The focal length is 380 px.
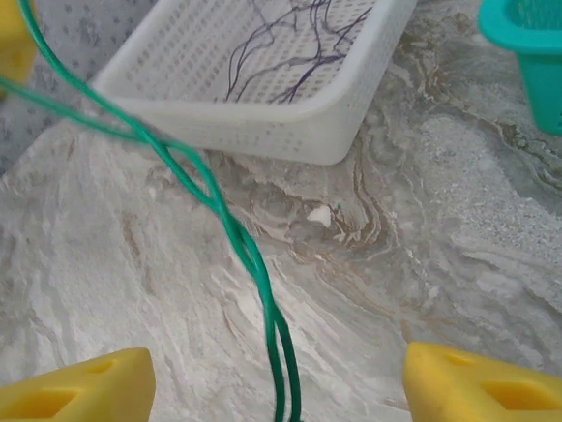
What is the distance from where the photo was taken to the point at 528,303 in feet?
0.721

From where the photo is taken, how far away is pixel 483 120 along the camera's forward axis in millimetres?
297

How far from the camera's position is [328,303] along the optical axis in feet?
0.874

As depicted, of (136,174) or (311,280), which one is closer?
(311,280)

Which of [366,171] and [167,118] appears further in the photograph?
[366,171]

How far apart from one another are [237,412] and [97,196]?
1.021ft

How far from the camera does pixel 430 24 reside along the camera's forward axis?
379 millimetres

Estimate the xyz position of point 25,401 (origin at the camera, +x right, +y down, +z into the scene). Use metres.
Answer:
(-0.048, 0.035, 0.068)

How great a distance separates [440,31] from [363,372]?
322 millimetres

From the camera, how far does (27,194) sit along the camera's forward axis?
51.3cm

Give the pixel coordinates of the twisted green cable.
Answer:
(254, 263)

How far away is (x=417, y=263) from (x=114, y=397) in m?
0.224

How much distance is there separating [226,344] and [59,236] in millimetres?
275

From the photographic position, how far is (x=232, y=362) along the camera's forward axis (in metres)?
0.270

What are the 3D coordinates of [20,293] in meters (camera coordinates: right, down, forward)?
(-0.286, 0.091, 0.404)

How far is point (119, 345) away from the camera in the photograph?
1.037 feet

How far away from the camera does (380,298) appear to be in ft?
0.833

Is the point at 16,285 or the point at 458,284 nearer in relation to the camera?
the point at 458,284
